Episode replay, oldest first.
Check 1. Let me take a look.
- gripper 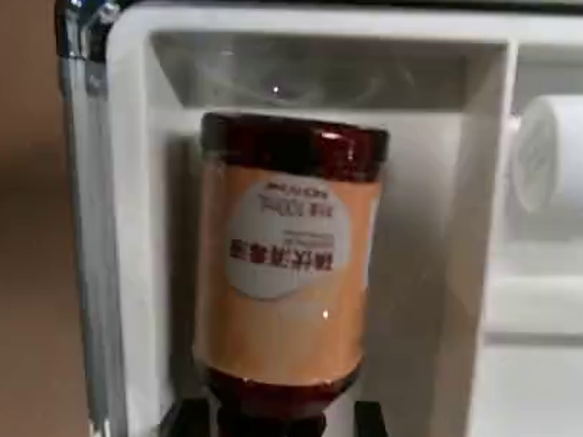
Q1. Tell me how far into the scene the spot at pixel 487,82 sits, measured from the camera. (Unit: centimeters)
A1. 13.1 cm.

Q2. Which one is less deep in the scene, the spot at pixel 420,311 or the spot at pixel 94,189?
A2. The spot at pixel 94,189.

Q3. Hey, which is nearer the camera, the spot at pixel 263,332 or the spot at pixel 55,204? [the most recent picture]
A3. The spot at pixel 263,332.

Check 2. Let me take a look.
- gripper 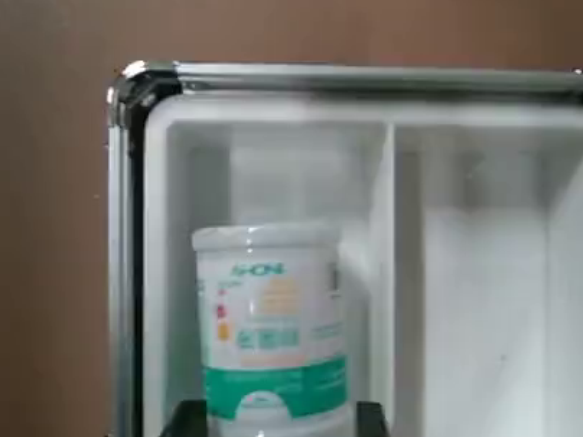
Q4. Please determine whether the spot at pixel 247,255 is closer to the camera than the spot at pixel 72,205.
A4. Yep.

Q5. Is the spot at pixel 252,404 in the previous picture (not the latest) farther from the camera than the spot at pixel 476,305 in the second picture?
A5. Nope.

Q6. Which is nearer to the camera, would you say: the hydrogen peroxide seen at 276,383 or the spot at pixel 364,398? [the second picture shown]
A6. The hydrogen peroxide seen at 276,383.

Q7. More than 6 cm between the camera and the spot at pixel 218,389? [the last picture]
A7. Yep.

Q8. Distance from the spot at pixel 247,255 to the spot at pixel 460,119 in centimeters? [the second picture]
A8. 7.6 cm.

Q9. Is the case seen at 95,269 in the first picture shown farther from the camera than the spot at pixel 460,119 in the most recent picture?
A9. Nope.

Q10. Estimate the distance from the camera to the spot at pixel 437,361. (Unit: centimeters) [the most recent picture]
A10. 19.6 cm.

